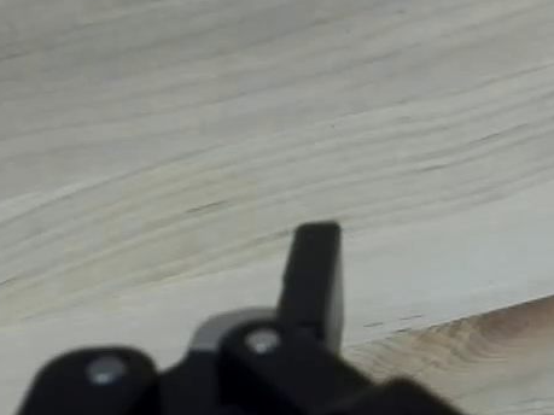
the spot at <76, 13> / the spot at <441, 356> distance (m):
0.17
closest to lens, the spot at <318, 402> or the spot at <76, 13>:
spot at <318, 402>
measured distance the spot at <489, 0> to the spot at <520, 335> (m):
0.12
Euclidean distance the spot at <188, 187> to the spot at <318, 402> (m):
0.20
the spot at <188, 187> z distance from camera (m):
0.29
nearer of the spot at <489, 0> and the spot at <441, 356>:
spot at <489, 0>
the spot at <520, 335> camera depth (m):
0.32
